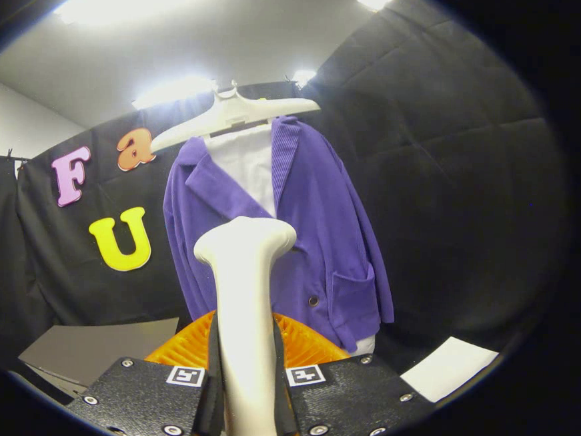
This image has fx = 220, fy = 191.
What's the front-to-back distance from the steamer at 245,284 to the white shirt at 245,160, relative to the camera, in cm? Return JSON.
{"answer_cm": 27.2}

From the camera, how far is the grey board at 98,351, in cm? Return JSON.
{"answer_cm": 25.1}

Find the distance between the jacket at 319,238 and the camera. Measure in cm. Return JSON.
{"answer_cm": 39.9}

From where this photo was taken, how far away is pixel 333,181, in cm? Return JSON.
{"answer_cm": 40.9}

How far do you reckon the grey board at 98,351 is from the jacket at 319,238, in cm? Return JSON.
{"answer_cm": 58.2}

